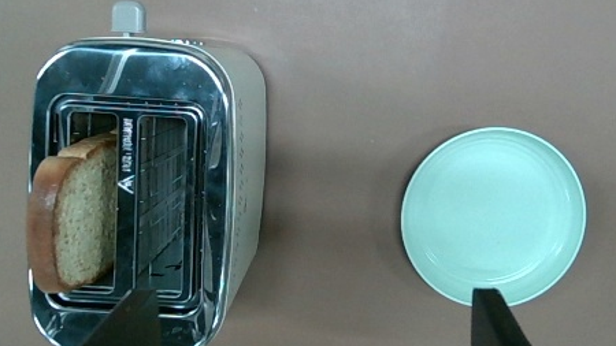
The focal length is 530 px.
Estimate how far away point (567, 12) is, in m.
0.568
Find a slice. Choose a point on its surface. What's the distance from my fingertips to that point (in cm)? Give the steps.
Where the fingertips would meet: at (317, 299), depth ≈ 16.4 cm
Slice: at (74, 194), depth ≈ 37.0 cm
Forward = object depth - fingertip depth = 37.0 - 16.4 = 20.6 cm
Right of the fingertips ≈ -18.3 cm
Down from the fingertips ≈ 0.5 cm
Total distance = √(forward² + right² + down²) = √(20.6² + (-18.3)² + 0.5²) = 27.6 cm
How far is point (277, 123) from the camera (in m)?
0.576
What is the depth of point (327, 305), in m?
0.594
